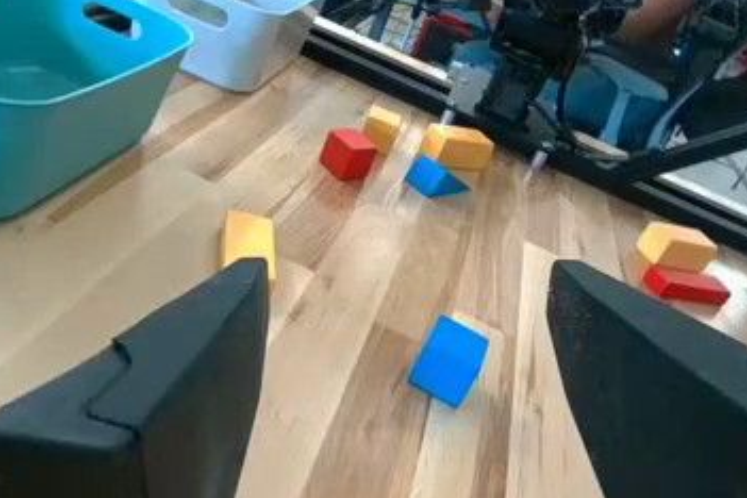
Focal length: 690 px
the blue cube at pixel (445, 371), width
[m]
0.030 m
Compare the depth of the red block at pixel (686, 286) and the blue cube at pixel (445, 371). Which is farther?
the red block
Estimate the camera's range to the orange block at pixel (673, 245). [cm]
61.3 cm
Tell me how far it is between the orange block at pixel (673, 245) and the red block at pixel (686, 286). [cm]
4.8 cm
